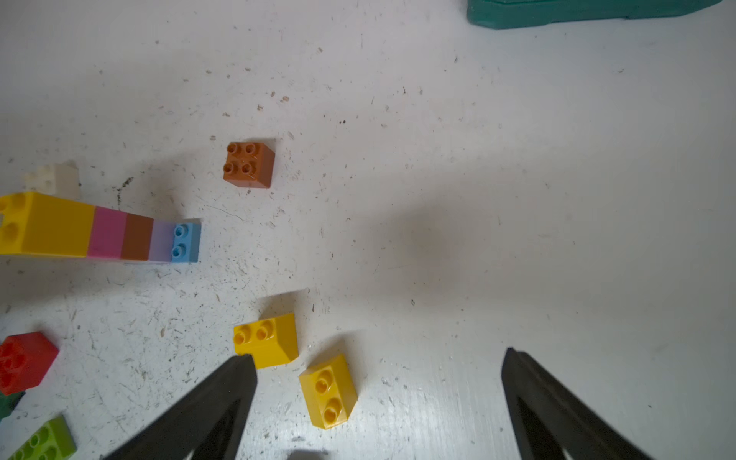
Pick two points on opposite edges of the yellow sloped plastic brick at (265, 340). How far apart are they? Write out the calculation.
Physical size ≈ 3.4 cm
Opposite edges: (262, 320), (271, 366)
Size in the image = sqrt((271 - 262)^2 + (366 - 320)^2) = 47 px
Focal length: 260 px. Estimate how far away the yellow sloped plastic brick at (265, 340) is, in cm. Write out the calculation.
Distance = focal length * physical size / size in the image = 260 * 3.4 / 47 = 18.8 cm
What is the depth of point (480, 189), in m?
0.206
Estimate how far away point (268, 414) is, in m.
0.195
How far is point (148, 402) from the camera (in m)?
0.209
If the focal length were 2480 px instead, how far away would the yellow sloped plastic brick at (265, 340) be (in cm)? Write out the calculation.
Distance = focal length * physical size / size in the image = 2480 * 3.4 / 47 = 179.4 cm
